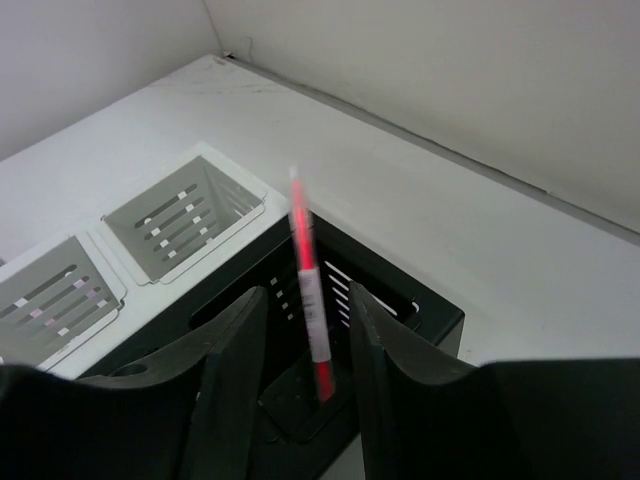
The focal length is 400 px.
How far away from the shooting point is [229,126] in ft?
1.756

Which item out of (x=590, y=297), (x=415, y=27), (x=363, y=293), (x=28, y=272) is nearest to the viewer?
(x=363, y=293)

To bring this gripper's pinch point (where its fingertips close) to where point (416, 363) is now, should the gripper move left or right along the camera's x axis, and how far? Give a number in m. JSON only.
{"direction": "right", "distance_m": 0.023}

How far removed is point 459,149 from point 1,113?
2.156 ft

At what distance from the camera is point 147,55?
2.219ft

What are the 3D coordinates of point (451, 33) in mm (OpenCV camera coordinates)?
(119, -192, 359)

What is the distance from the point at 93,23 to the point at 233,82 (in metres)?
0.233

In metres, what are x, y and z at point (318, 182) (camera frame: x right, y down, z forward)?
(-0.004, -0.065, 0.429)

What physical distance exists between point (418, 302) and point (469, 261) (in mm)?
185

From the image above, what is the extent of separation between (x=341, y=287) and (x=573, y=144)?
261 mm

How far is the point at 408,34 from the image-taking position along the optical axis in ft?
1.301

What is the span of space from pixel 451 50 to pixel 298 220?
27.4cm

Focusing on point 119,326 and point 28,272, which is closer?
point 119,326

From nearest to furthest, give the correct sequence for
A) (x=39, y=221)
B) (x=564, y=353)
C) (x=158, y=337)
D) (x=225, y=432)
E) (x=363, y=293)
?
(x=225, y=432)
(x=363, y=293)
(x=158, y=337)
(x=564, y=353)
(x=39, y=221)

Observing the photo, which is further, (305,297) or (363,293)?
(305,297)

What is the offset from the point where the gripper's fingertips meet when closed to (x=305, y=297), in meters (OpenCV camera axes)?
(-0.003, 0.008, 0.051)

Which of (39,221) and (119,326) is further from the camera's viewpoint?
(39,221)

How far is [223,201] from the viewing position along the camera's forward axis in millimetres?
289

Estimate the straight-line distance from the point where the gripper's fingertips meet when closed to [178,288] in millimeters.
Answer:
82

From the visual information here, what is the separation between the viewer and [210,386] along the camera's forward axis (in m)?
0.075

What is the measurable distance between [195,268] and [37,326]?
0.430 ft

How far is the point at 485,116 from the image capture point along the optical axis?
387mm

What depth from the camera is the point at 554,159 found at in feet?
1.174

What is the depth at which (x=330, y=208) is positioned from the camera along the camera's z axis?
0.401 m

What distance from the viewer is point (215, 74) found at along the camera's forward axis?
2.124 feet

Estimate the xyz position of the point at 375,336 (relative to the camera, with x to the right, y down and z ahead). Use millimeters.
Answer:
(13, 22, 93)

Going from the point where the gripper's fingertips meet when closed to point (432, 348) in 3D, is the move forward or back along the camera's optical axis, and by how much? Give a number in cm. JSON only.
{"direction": "back", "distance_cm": 6.3}
